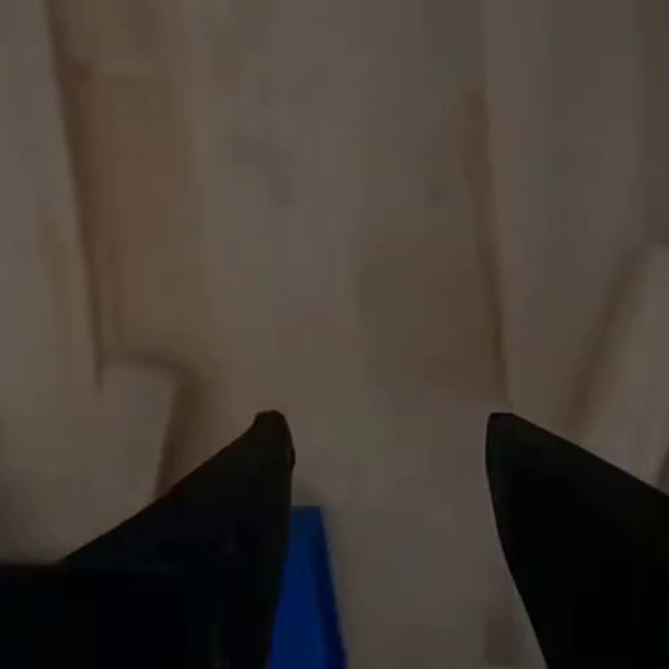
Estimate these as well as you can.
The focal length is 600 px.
Which direction, right or left from the camera's perspective, does the blue studded plastic brick near 309,593 travel if someone pushes it directly away from the tan wooden block near 647,350? -> left
If I drag the blue studded plastic brick near 309,593 straight toward the tan wooden block near 647,350, which way does it move in the image, right or left? -> right
If you slide a card upward over the picture from the bottom, which of the tan wooden block near 647,350 or the blue studded plastic brick near 309,593 disappears sooner? -> the blue studded plastic brick
